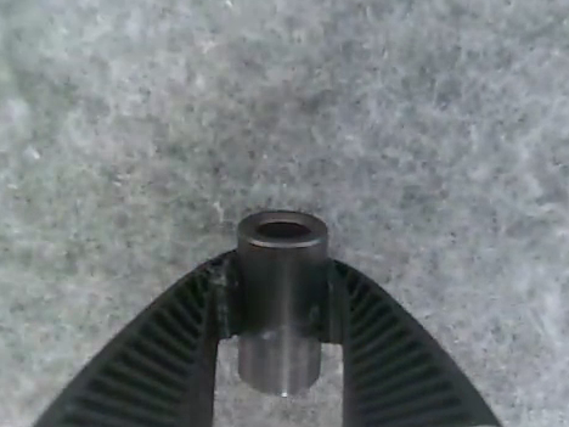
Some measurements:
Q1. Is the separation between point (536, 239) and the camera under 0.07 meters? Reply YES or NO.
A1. NO.

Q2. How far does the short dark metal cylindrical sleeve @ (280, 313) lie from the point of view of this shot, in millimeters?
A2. Approximately 113 millimeters.

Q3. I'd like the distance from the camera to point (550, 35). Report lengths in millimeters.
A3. Approximately 112 millimeters.

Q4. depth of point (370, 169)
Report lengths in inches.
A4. Approximately 4.9 inches.

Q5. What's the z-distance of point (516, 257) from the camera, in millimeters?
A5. Approximately 127 millimeters.

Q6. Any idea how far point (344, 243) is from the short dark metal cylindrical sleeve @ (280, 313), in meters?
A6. Approximately 0.025 meters.

